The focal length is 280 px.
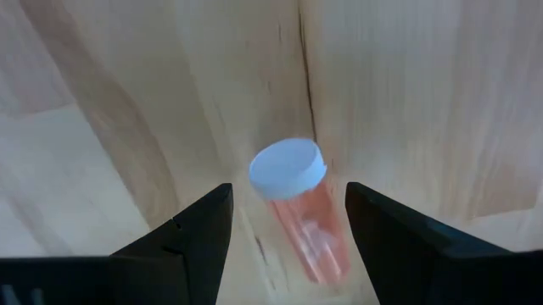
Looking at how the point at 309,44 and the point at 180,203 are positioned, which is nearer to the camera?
the point at 309,44

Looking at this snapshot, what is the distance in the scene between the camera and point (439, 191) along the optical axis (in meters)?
0.12

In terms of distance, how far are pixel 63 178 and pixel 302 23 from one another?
0.377ft

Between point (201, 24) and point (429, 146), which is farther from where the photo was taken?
point (429, 146)

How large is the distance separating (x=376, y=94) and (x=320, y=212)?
0.05 meters

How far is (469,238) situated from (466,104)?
0.06m

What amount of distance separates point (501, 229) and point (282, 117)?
0.12m

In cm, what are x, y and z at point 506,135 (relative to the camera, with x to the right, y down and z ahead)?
(9.3, -0.5, 10.6)

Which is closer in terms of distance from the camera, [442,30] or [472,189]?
[442,30]

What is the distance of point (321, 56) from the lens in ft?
0.30

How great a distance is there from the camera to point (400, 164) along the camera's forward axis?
112mm

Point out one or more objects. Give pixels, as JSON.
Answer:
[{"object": "small orange medicine bottle", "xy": [296, 207]}]

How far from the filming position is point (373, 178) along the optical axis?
116mm

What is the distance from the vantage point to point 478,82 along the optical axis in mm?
96

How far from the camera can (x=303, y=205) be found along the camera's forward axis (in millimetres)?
107

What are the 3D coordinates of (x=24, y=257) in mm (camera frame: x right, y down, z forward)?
(-125, 55, 138)

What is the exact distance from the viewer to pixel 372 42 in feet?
0.29

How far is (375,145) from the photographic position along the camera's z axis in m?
0.11
